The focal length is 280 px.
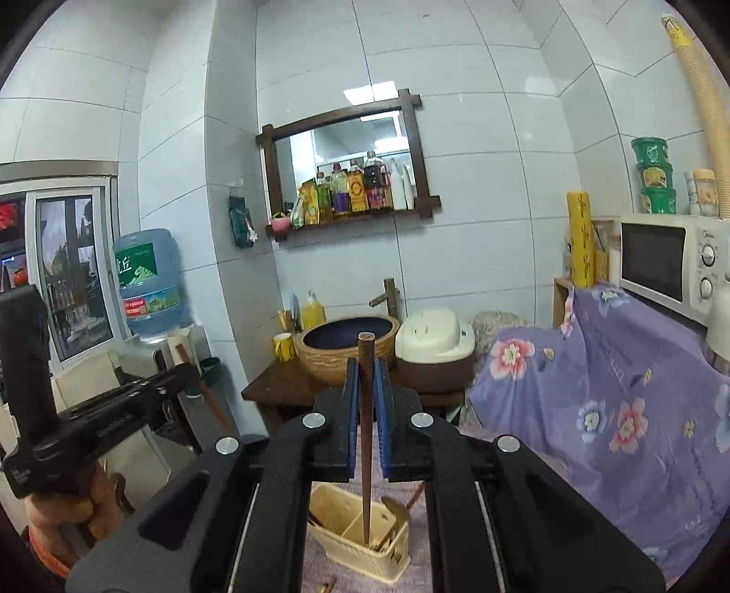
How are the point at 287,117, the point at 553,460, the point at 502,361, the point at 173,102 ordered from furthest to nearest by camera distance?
the point at 287,117 > the point at 173,102 > the point at 502,361 > the point at 553,460

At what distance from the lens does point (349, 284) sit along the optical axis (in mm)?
1251

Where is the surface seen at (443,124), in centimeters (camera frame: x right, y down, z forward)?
(33.0, -72.4, 100.5)

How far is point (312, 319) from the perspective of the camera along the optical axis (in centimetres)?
124.2

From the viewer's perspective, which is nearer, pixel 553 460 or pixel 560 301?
pixel 553 460

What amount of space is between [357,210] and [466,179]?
1.566 ft

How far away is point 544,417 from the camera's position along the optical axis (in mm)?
626

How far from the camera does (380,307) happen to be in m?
1.23

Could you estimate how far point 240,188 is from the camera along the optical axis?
3.455 feet

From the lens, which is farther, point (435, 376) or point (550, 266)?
point (550, 266)

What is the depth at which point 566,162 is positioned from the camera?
91.4cm

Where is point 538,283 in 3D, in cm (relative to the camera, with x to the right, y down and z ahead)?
(76.3, -4.8, 107.6)

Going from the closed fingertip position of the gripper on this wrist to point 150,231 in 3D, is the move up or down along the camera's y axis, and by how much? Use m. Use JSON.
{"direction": "up", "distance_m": 0.263}

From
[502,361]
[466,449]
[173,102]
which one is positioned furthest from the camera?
[173,102]

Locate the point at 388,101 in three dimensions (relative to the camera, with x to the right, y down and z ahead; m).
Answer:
(0.093, -0.815, 0.985)

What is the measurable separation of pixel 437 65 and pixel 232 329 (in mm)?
1437

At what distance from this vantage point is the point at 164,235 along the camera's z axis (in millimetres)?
834

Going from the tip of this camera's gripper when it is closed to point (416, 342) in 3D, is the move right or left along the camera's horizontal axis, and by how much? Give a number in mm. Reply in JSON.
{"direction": "right", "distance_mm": 135}

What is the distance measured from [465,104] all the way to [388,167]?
47.5 cm

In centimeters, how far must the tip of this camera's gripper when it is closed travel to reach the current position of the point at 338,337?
103.2

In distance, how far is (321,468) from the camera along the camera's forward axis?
66 millimetres

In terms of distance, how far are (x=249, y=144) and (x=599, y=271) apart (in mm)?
1583

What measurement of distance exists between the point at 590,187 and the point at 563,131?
29.4 centimetres

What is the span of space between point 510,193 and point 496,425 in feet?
2.96

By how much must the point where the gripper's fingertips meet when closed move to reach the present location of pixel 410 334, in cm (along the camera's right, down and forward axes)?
(12.5, 7.7, 65.5)

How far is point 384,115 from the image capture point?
3.444 feet
